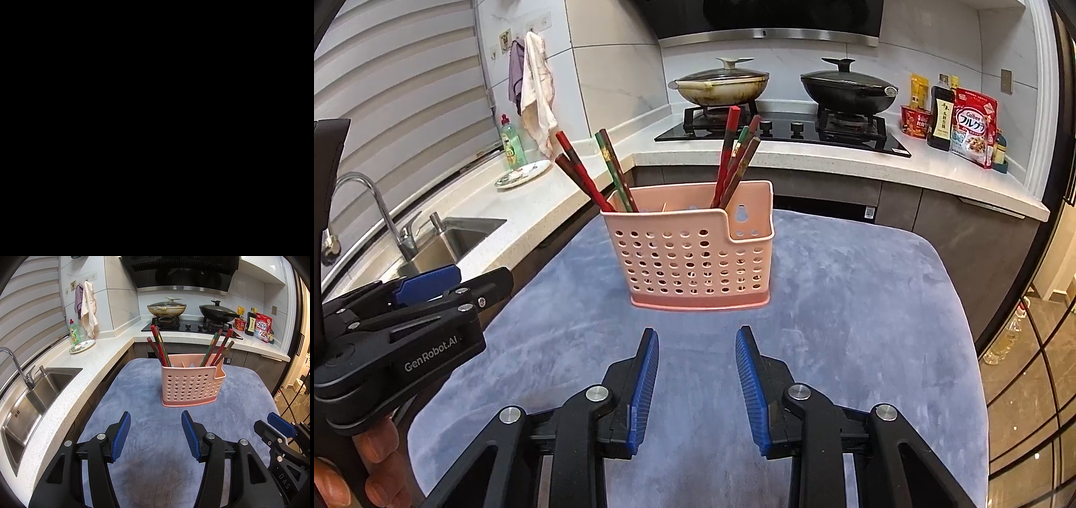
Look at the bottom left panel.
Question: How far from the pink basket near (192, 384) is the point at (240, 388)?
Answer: 10.5 inches.

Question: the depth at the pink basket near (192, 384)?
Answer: 11.8 inches.

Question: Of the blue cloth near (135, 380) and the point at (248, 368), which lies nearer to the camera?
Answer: The blue cloth near (135, 380).

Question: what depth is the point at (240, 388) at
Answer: 15.5 inches.

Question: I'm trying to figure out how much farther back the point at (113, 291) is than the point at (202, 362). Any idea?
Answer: 11.5 inches.

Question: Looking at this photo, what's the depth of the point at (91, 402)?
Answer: 16.4 inches.

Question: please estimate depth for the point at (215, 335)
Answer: 11.1 inches.

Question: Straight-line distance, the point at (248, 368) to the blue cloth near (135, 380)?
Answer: 32.2 inches.

